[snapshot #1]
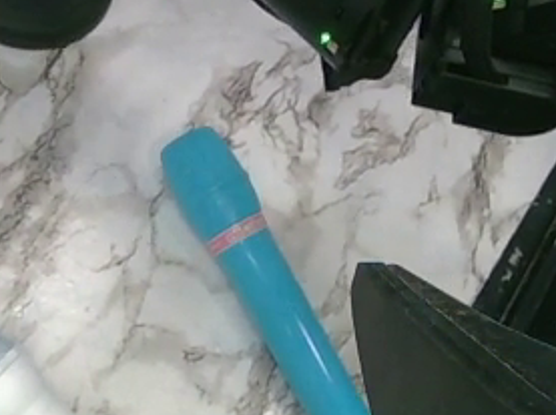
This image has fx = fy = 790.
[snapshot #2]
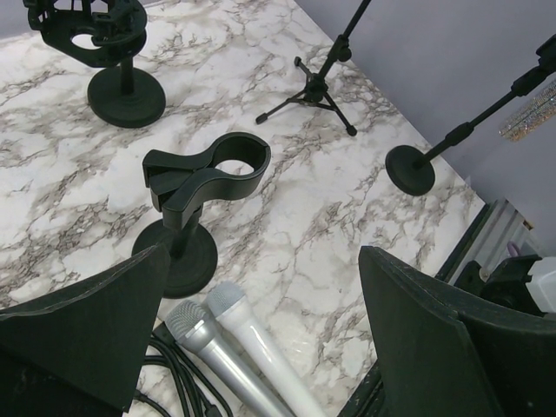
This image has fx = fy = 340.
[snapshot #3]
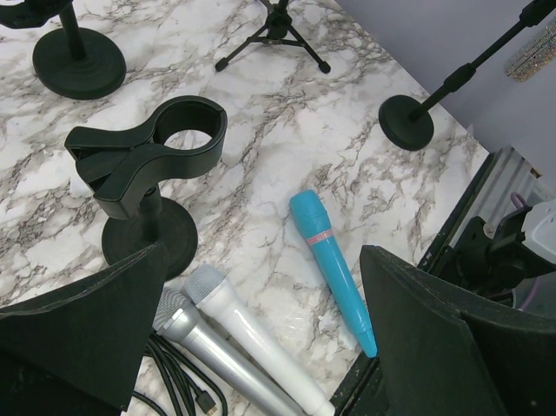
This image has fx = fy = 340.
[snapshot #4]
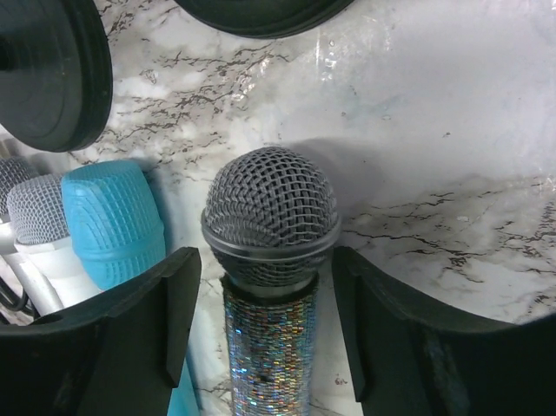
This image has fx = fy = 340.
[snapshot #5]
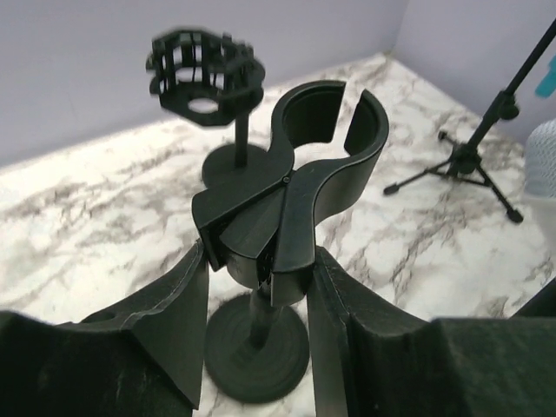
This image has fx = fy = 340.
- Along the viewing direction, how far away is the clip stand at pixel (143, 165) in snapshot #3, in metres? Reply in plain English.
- I'd say 0.204 m.
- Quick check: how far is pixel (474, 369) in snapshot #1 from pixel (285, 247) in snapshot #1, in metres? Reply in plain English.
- Approximately 0.399 m.
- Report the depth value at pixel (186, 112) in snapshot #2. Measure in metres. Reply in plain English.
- It's roughly 0.552 m from the lens.
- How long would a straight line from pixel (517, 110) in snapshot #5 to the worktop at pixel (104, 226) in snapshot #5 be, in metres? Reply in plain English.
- It comes to 0.518 m.
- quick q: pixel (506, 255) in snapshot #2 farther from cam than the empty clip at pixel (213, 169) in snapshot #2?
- Yes
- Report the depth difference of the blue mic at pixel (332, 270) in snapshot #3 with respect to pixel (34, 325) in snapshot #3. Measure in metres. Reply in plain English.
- That's about 0.381 m.
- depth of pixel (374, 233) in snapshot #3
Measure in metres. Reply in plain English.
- Roughly 0.524 m from the viewpoint.
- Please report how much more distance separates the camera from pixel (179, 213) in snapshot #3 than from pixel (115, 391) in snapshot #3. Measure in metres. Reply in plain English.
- 0.327 m behind.
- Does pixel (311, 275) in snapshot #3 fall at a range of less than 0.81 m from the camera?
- Yes
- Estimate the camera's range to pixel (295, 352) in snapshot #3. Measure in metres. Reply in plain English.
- Approximately 0.429 m.
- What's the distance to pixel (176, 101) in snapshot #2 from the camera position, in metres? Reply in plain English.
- Roughly 0.555 m from the viewpoint.
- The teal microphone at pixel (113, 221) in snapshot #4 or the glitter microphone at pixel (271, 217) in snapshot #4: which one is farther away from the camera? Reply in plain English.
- The teal microphone is deeper.
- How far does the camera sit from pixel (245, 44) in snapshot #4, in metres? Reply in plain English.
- 0.137 m or so.
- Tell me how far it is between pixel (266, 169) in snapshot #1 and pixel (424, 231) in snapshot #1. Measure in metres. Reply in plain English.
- Roughly 0.114 m in a straight line.
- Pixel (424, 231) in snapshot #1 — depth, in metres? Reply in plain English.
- The depth is 0.536 m.
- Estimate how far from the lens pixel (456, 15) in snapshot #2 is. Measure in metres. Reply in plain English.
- Maybe 0.616 m.
